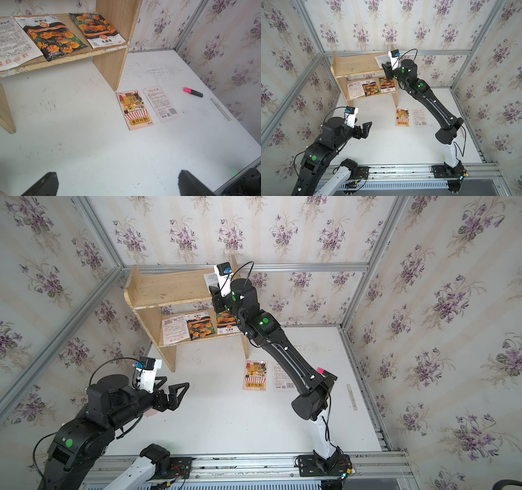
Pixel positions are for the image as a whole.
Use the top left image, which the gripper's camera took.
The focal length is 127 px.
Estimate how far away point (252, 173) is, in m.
0.483
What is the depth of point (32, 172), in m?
0.344
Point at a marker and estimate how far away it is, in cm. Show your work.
Pixel: (192, 92)
Opposite edges: (182, 88), (203, 95)
Apparent size = √((203 − 182)² + (95 − 88)²) = 22 px
Real size ≈ 11.0 cm
Depth = focal length × real size / apparent size = 127 × 11.0 / 22 = 63.5 cm
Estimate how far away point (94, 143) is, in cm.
42.3
